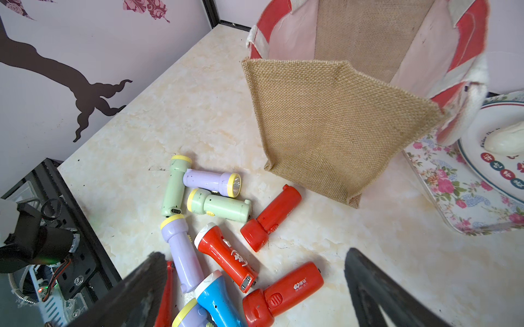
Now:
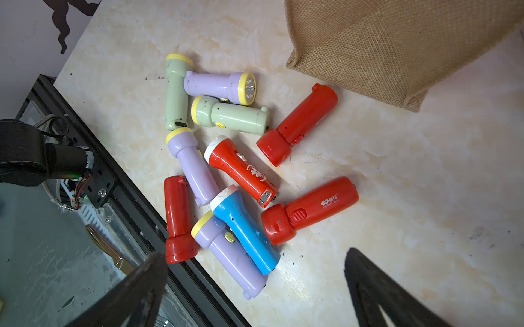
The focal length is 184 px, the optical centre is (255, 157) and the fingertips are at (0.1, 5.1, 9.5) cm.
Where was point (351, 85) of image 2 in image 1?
[310, 187]
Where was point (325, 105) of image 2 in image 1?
[292, 200]
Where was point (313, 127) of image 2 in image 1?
[285, 218]
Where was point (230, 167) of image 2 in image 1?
[216, 252]
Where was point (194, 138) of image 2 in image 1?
[186, 223]
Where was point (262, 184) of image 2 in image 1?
[244, 269]
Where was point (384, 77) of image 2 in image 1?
[330, 183]
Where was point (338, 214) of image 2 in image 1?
[309, 298]
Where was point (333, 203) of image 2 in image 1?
[303, 286]
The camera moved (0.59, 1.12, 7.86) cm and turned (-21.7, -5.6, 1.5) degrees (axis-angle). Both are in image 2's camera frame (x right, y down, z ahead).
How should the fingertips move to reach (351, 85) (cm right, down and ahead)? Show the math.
In image 1: (310, 187)
Lens distortion: small, but non-square pixels can throw off triangulation
Depth ≈ 25.6 cm
Right of the camera ≈ 13.5 cm
Down from the camera ≈ -9.3 cm
Offset = (right, down, depth) − fingertips = (13.5, -9.3, 25.6) − (0.1, 5.1, 9.5) = (13.4, -14.4, 16.1) cm
Between the fingers? no
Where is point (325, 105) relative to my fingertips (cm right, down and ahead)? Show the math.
In image 1: (292, 200)
Lens distortion: small, but non-square pixels can throw off triangulation
Depth ≈ 24.5 cm
Right of the camera ≈ 9.4 cm
Down from the camera ≈ -6.5 cm
Offset = (right, down, depth) − fingertips = (9.4, -6.5, 24.5) − (0.1, 5.1, 9.5) = (9.3, -11.6, 15.0) cm
Between the fingers? no
